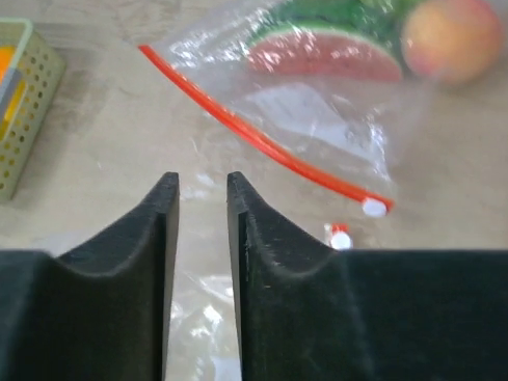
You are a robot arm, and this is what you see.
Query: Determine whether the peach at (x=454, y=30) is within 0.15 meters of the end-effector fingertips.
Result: no
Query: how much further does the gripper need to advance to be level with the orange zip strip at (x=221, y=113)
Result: About 15 centimeters.
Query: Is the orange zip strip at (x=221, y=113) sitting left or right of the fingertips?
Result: Right.
